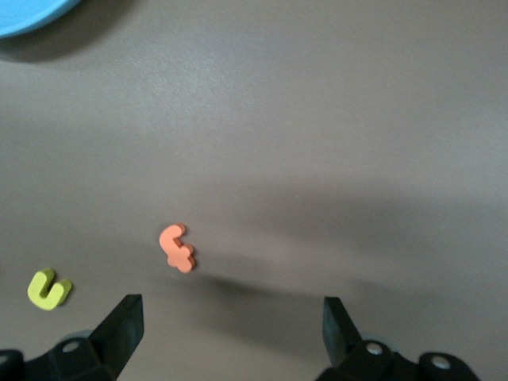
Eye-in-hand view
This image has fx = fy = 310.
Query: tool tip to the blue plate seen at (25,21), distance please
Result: 18.6 centimeters away.
